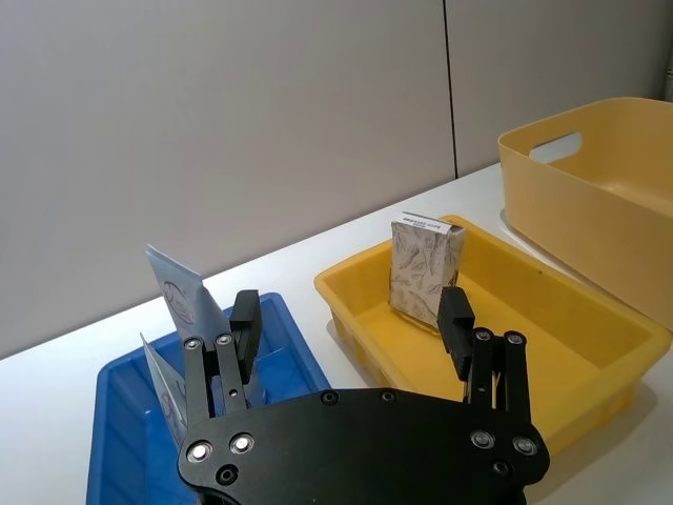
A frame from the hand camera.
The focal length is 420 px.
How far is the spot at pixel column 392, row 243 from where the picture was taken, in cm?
Approx. 42.2 centimetres.
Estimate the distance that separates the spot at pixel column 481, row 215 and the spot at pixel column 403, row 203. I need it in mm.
Approx. 129 millimetres.
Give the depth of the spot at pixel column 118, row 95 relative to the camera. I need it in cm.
Approx. 43.7 centimetres.
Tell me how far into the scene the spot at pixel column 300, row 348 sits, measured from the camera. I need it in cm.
Approx. 35.4 centimetres.
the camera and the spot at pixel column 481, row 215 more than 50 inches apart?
No.
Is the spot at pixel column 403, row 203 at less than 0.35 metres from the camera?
No.
